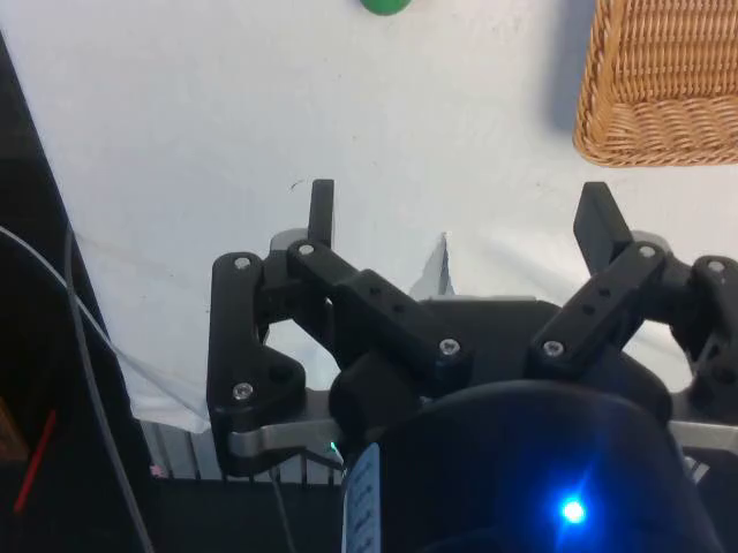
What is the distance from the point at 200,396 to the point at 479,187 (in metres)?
0.476

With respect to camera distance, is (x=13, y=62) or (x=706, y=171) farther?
(x=706, y=171)

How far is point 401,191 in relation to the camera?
657mm

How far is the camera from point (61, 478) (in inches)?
57.41

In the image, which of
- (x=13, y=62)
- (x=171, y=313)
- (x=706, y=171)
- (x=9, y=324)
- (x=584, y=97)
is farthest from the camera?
(x=9, y=324)

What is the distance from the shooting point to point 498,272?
0.728 metres

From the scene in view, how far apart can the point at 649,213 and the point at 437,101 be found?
0.238m

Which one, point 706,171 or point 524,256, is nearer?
point 706,171

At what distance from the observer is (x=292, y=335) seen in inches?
32.02

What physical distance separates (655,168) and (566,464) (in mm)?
586

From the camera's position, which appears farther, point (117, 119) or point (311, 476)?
point (311, 476)

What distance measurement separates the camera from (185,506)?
1106mm

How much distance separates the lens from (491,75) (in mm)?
569

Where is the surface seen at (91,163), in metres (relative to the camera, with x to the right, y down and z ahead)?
(-0.256, -0.115, 0.647)

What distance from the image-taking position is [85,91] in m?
0.593

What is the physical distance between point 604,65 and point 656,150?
9.9 centimetres

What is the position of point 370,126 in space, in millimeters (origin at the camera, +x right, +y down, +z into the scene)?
(0, -141, 607)

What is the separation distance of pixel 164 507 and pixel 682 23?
966 millimetres

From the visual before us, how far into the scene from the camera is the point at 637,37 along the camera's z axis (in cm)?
53.9

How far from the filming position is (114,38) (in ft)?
1.832

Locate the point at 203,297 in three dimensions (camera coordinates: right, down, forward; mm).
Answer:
(-185, 10, 774)

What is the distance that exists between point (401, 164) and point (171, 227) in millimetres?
242

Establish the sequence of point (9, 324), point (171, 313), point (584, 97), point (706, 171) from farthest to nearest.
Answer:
point (9, 324), point (171, 313), point (706, 171), point (584, 97)
